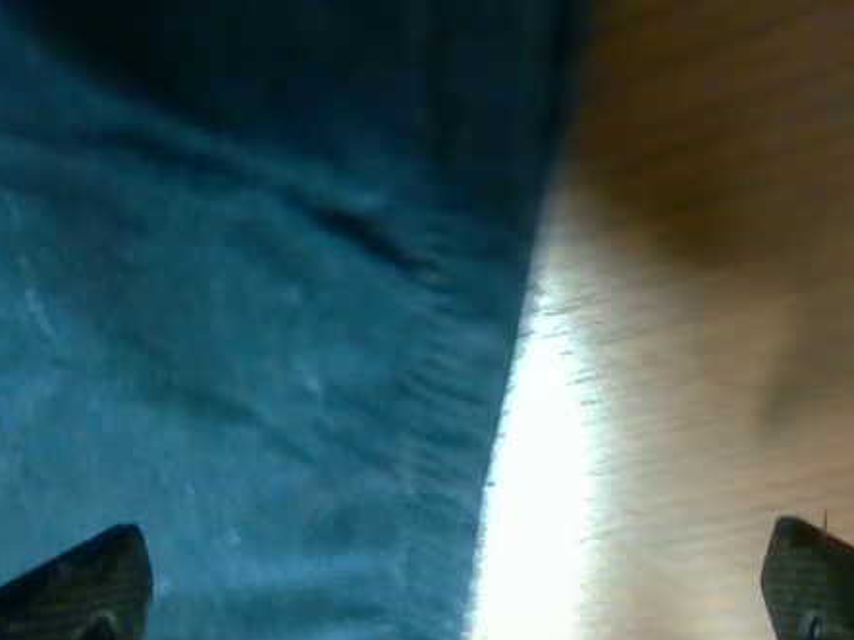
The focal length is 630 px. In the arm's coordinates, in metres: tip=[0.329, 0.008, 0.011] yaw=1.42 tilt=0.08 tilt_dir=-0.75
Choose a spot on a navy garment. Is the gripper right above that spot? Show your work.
Navy garment: at (189, 203)
Where the gripper would land: (457, 469)
Offset right in the image ≈ -0.041 m
Offset up in the image ≈ 0.049 m
Image right, in the arm's axes = (cos(yaw), sin(yaw)) = (cos(1.42), sin(1.42)) = (0.150, 0.989)
Image up, in the arm's axes = (-sin(yaw), cos(yaw)) = (-0.989, 0.150)
Move = offset right × image right + offset up × image up = -0.041 × (0.150, 0.989) + 0.049 × (-0.989, 0.150) = (-0.055, -0.033) m
New position = tip + move = (0.329, 0.008) + (-0.055, -0.033) = (0.274, -0.025) m
Length of the move = √((-0.055)² + (-0.033)²) = 0.064 m
Lined up (within 0.02 m)? 0.064 ≥ 0.02, so no
